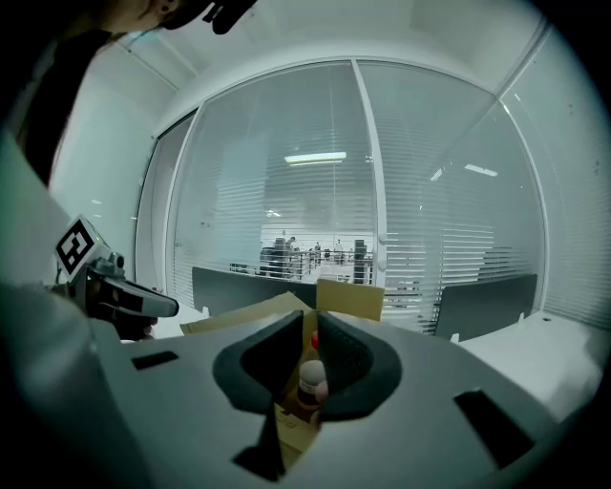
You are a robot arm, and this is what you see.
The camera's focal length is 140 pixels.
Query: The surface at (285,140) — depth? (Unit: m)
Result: 0.616 m
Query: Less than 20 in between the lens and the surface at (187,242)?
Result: no
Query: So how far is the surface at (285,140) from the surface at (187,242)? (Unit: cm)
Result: 82.0 cm
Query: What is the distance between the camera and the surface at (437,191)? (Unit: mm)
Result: 434 mm
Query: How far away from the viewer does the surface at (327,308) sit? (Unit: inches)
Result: 14.1 in
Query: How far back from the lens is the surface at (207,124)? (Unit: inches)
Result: 30.2 in
